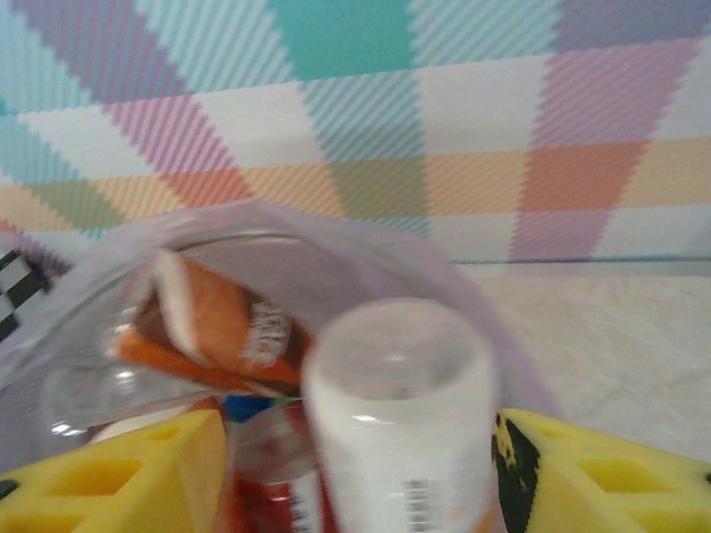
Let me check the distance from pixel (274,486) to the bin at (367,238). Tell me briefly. roughly 11.8 centimetres
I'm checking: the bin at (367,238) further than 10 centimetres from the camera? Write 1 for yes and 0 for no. 1
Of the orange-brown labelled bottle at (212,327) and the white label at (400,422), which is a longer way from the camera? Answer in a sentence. It's the orange-brown labelled bottle.
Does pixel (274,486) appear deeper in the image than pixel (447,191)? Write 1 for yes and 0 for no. 0
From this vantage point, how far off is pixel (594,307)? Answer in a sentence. I'd say 45.1 centimetres.
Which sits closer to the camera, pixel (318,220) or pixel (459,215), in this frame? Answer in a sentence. It looks like pixel (318,220) is nearer.
